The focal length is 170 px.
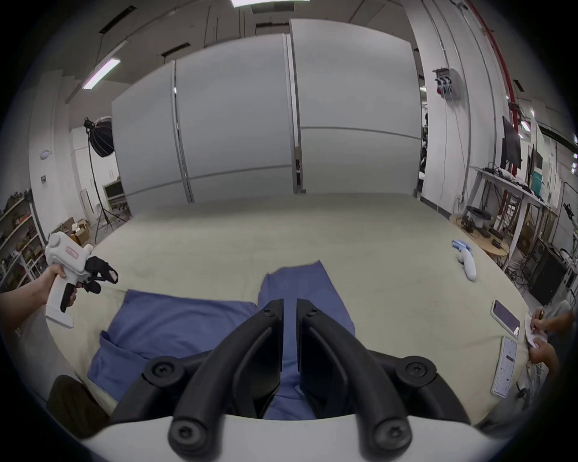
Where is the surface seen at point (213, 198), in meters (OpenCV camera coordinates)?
(-0.692, -0.298, 1.453)

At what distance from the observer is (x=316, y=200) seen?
91.5cm

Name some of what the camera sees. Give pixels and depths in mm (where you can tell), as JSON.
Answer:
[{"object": "shirt", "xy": [188, 326], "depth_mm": 299}, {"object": "light stand", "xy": [104, 137]}]

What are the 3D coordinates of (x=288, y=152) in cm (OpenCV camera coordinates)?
(0.0, -62.8, 127.7)

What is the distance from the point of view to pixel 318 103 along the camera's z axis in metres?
1.072

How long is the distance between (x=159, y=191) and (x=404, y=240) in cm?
197.8

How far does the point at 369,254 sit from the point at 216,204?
90.0 cm

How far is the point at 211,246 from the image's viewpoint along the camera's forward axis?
1.877 ft

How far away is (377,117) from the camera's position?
1.100 meters

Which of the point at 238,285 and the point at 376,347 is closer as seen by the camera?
the point at 376,347

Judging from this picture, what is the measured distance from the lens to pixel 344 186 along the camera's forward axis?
139.7cm

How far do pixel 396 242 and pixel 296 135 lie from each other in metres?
1.093

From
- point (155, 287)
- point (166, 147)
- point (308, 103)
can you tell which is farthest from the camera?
point (166, 147)

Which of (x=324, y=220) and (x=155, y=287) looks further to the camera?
(x=324, y=220)

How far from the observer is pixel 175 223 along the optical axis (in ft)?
2.534

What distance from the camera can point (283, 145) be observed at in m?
1.248

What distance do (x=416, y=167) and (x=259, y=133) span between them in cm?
149.1

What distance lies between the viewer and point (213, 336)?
28.4cm
